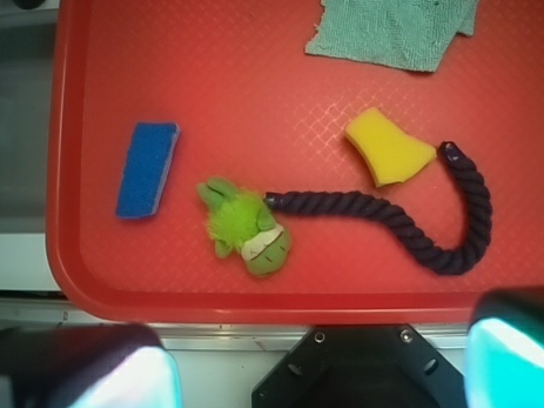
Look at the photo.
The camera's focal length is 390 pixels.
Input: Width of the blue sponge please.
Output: About 3.1 centimetres.
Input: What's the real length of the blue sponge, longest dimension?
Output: Estimated 7.0 centimetres.
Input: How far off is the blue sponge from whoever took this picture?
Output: Estimated at 27.3 centimetres.
